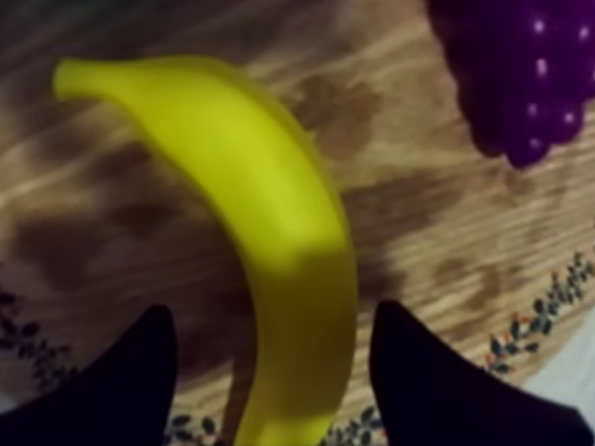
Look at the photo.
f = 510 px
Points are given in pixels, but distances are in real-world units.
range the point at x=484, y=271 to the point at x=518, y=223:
2.5 cm
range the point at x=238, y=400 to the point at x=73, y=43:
14.5 cm
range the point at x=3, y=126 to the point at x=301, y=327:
11.5 cm
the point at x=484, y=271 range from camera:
20.0 cm
